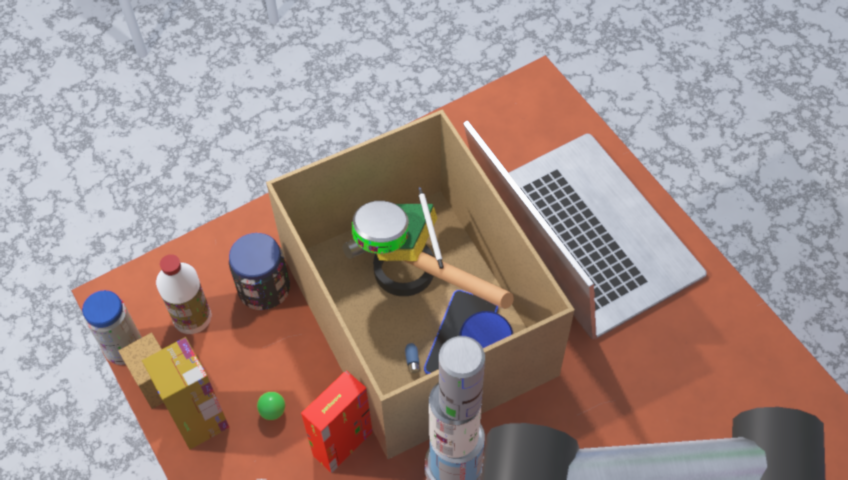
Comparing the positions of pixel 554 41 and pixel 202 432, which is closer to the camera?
pixel 202 432

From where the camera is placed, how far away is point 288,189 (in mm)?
1685

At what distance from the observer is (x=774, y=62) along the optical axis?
302.2 cm

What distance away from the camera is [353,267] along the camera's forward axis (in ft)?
5.983

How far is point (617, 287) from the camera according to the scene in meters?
1.787

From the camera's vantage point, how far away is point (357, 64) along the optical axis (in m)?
3.037

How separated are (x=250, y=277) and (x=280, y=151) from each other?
1.227 metres

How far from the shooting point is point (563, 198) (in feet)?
6.166

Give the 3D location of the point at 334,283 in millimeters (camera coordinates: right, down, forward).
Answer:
(-148, 72, 1808)

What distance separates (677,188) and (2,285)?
5.587 ft

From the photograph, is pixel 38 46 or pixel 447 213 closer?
pixel 447 213

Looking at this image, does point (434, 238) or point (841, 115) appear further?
point (841, 115)

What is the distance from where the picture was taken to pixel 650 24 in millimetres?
3101

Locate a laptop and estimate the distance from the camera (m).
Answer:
(592, 231), 1.843 m

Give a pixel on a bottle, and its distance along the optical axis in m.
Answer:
(183, 295), 1.664 m

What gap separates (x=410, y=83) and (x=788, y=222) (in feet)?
3.465

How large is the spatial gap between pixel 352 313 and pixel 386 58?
4.640 ft

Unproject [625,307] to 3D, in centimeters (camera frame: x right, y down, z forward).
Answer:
(32.5, 10.9, 176.7)

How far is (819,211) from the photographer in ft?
9.070
